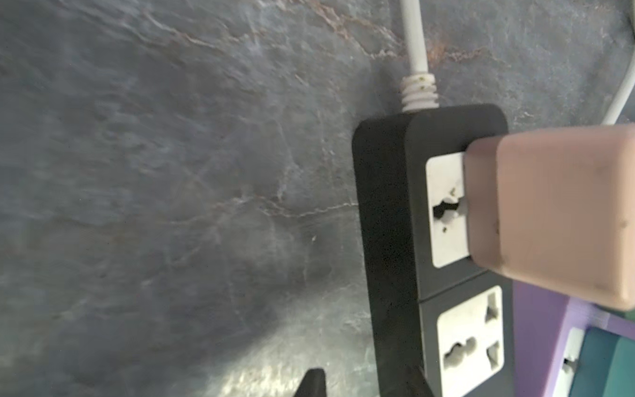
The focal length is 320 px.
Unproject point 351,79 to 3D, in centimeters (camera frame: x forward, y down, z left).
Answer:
(11.7, -4.1, -1.3)

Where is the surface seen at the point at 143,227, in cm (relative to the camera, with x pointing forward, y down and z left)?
(9.6, 0.8, 4.8)

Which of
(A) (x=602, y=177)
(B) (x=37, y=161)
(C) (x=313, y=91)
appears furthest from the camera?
(C) (x=313, y=91)

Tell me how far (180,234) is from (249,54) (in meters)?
0.06

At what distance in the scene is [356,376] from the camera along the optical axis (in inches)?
5.06

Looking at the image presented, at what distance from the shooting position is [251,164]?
0.348 feet

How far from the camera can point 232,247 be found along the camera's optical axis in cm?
10.6

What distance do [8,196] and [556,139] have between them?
0.13 meters

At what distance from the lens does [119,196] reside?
0.306ft

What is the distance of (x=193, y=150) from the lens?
99 millimetres

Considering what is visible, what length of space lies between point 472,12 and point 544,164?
9.6 cm

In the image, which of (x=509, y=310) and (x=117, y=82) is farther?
(x=509, y=310)

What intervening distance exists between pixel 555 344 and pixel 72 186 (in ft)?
0.64

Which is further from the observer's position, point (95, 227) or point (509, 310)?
point (509, 310)

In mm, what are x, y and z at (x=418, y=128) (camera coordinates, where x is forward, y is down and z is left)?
(94, -20, -31)

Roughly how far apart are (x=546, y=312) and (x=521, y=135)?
11.0 cm

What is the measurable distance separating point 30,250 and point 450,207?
115 millimetres

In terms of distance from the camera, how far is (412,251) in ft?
0.32

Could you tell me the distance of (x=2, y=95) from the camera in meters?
0.08

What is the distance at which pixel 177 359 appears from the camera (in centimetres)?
10.2

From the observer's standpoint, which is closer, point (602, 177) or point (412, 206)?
point (602, 177)

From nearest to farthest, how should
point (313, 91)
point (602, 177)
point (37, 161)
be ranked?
point (602, 177) < point (37, 161) < point (313, 91)

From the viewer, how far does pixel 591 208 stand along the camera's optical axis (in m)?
0.07
